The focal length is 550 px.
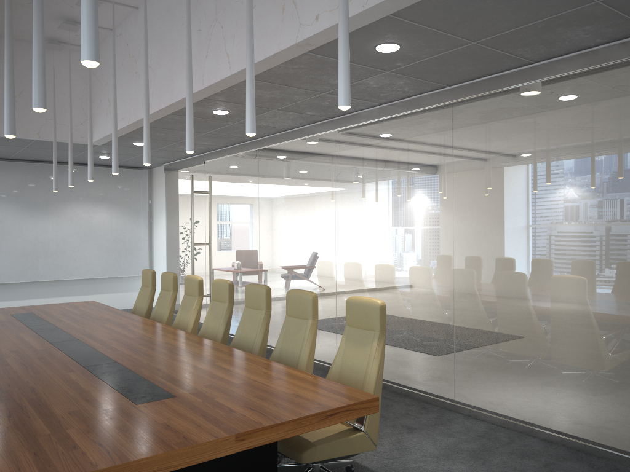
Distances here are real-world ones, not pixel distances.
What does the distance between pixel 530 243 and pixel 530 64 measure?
1672mm

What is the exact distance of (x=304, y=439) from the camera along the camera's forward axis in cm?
393

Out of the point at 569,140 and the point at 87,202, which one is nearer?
the point at 569,140

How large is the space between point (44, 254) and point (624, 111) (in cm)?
1089

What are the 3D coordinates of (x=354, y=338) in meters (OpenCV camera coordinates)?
(0.33, 0.86, 4.57)

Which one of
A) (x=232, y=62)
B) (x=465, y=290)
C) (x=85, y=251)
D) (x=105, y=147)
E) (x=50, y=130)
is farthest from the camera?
(x=85, y=251)

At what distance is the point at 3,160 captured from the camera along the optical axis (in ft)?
36.7

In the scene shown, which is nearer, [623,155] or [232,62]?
[623,155]

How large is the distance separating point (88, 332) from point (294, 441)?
3.01 metres

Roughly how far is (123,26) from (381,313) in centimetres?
598

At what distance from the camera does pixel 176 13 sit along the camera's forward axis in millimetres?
6318

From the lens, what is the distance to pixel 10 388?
3.76 meters

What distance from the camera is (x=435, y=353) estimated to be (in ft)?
20.0

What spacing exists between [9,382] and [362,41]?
3.72 meters

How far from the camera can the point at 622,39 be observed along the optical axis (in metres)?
4.44

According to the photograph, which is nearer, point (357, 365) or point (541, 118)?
point (357, 365)

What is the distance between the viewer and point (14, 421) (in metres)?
3.09

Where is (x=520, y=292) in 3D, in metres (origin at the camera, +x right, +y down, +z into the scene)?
(1.98, 0.55, 5.25)

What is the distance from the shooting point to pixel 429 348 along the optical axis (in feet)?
20.3

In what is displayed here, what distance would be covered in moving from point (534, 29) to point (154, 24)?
15.4 feet

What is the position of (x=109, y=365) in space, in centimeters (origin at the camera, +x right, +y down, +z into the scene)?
(-165, 104, 436)

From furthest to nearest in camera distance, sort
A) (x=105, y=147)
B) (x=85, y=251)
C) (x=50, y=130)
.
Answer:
(x=85, y=251)
(x=105, y=147)
(x=50, y=130)

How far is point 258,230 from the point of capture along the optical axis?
9076 mm
